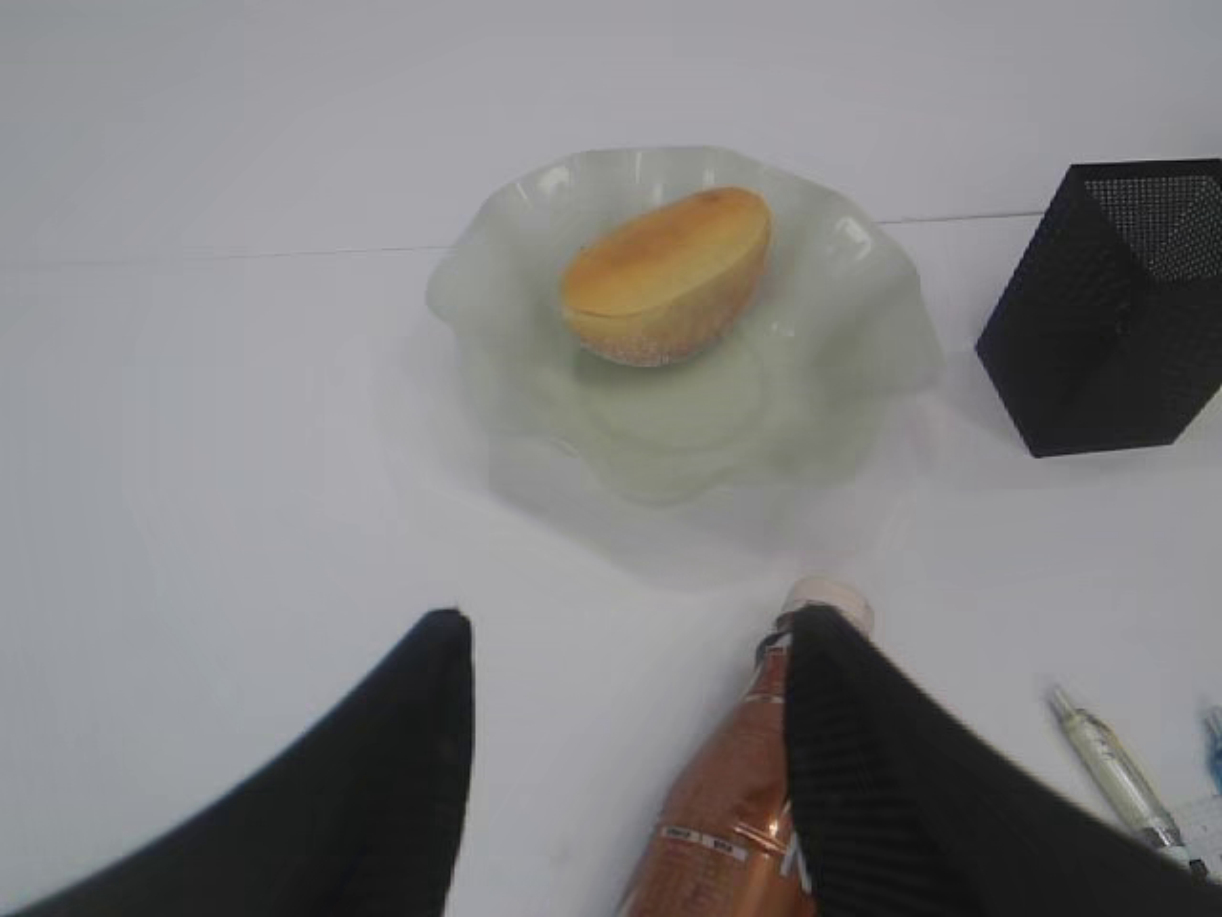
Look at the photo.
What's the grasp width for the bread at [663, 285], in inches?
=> My estimate is 2.5 in.
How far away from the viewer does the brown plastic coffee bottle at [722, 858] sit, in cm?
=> Close to 26.0 cm.
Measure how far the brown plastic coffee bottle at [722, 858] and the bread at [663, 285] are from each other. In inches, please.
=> Looks like 9.0 in.
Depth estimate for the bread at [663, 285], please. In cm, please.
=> Close to 40.2 cm.
